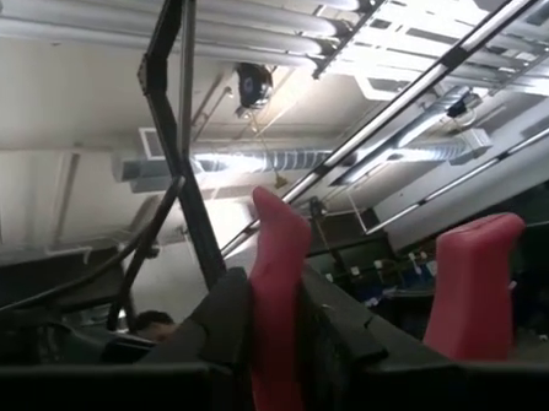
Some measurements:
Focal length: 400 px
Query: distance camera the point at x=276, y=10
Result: 210.7 cm
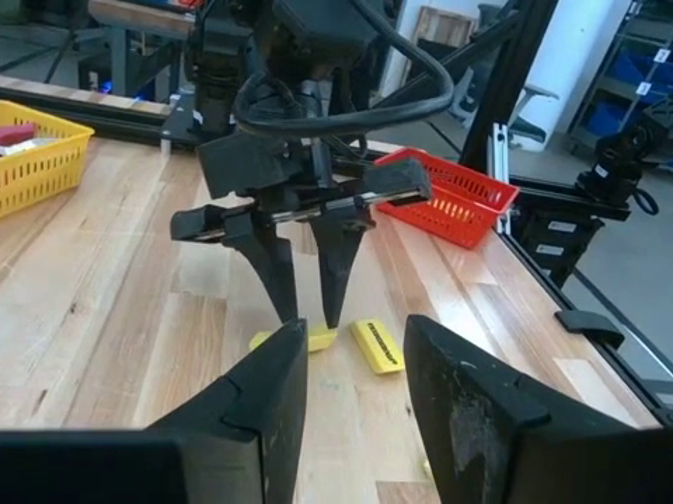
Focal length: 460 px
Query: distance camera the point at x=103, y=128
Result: 56.5 cm
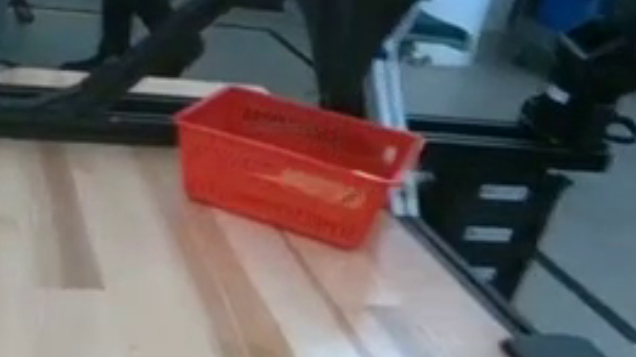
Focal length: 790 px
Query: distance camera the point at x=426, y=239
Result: 59.5 cm
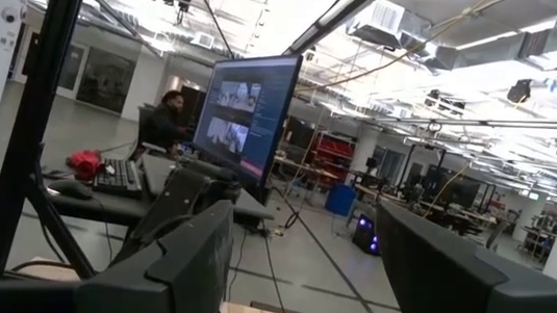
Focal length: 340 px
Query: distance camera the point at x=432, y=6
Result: 358.6 cm
